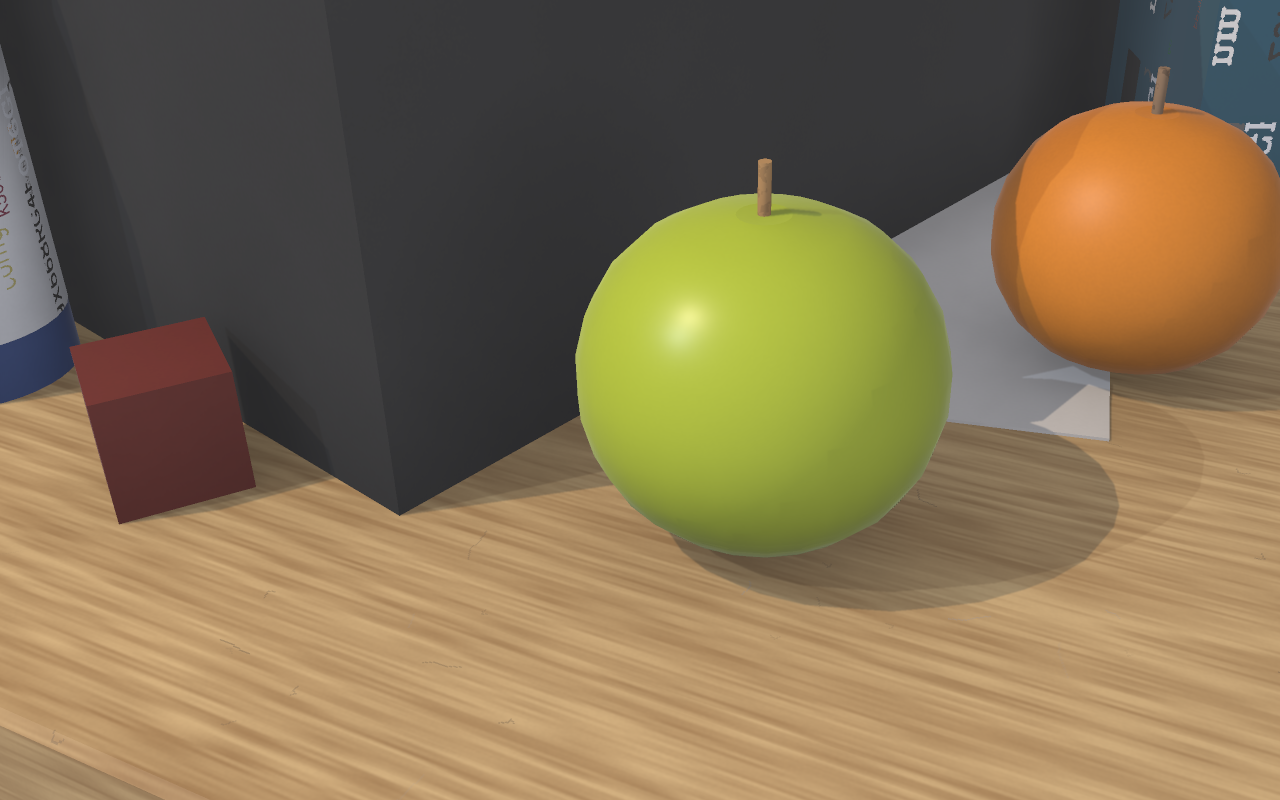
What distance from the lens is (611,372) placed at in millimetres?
244

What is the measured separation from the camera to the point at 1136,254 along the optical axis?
0.29 metres

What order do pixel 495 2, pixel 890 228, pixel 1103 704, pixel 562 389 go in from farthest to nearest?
pixel 890 228 > pixel 562 389 > pixel 495 2 > pixel 1103 704

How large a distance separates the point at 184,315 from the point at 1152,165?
22.1cm

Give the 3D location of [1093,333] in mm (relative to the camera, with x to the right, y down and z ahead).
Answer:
(101, -15, 303)

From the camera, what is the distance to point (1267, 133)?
37.8 centimetres

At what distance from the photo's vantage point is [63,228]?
35.0cm

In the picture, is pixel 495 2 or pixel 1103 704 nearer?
pixel 1103 704

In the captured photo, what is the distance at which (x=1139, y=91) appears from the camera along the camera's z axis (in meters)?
0.43

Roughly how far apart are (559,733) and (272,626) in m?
0.06

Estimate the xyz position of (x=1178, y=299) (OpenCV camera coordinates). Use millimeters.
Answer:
(115, -22, 292)

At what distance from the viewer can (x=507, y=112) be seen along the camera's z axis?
10.69 inches

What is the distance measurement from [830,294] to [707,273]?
0.02 metres

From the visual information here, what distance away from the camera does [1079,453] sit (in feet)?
0.98

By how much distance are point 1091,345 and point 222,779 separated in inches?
8.01

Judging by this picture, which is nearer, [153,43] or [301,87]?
[301,87]

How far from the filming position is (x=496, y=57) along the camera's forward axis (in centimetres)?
26.5

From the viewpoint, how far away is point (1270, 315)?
352 mm

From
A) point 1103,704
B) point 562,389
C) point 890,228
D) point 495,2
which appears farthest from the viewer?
point 890,228

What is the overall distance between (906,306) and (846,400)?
0.02 m

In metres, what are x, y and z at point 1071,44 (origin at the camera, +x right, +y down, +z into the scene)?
(0.141, -0.116, 0.444)

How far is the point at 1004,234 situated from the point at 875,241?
0.255ft

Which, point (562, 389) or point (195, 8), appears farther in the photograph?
point (562, 389)
